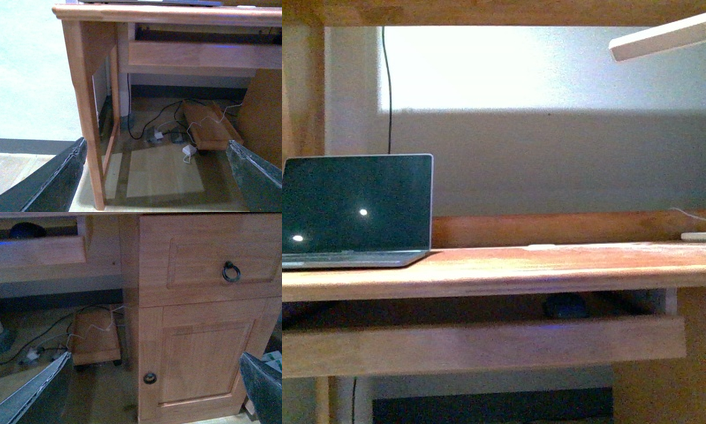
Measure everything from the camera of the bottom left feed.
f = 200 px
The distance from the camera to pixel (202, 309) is 0.52 m.
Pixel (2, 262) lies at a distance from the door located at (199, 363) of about 0.56 m.
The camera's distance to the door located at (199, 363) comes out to 0.63 m.
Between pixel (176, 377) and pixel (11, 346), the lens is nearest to pixel (176, 377).
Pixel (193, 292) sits 0.48 m from the camera.
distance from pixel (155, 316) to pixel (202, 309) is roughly 0.12 m
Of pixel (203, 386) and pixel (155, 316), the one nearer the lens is pixel (155, 316).
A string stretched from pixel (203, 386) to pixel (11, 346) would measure 1.14 m.
